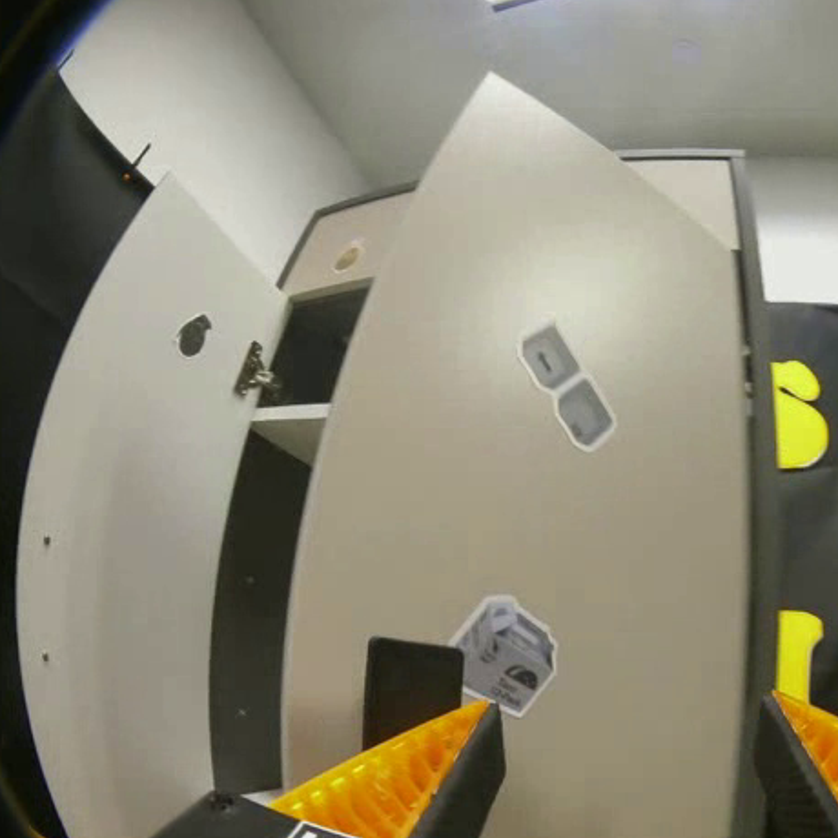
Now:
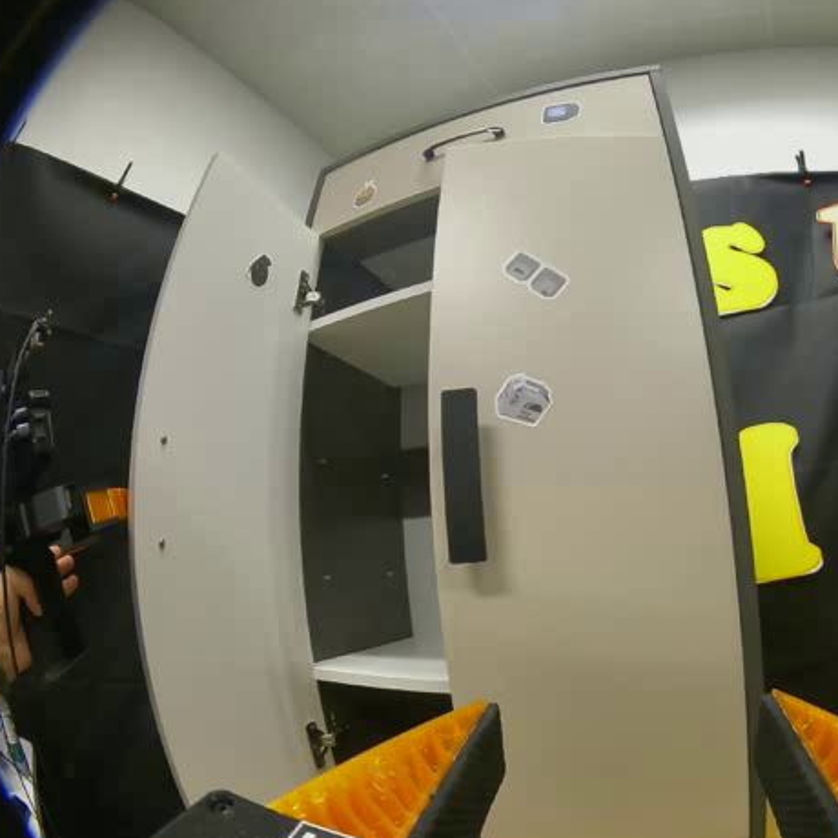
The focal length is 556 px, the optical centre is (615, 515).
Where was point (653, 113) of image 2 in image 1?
[728, 200]
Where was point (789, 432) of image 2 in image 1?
[814, 624]
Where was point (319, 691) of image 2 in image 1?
hidden
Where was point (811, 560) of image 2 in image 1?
hidden
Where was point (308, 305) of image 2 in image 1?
[255, 387]
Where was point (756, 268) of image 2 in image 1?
[807, 418]
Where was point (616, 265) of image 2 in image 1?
[649, 438]
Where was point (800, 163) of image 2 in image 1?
out of view
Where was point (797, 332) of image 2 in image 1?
out of view
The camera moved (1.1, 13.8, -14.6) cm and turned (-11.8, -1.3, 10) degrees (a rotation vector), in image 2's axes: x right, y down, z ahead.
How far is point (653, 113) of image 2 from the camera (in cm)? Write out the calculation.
Match in image 1: (728, 200)
Lens distortion: too large to triangulate
Depth by eye ≈ 50.1 cm
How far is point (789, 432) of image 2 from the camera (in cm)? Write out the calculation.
Match in image 1: (814, 624)
Lens distortion: too large to triangulate
Depth by eye ≈ 94.4 cm
